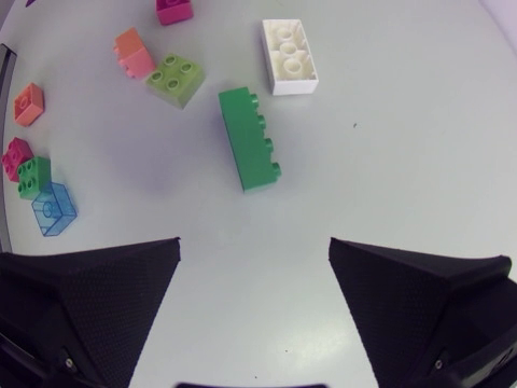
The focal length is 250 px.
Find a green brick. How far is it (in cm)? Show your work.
Location: (243, 123)
Opposite edges: (231, 142), (263, 133)
Apparent size = √((263 − 231)² + (142 − 133)²) = 33 px
True size ≈ 1.9 cm
Distance from the camera = focal length × true size / apparent size = 250 × 1.9 / 33 = 14.4 cm
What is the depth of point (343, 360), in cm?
15.2
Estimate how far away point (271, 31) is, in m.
0.165
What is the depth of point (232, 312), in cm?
15.5
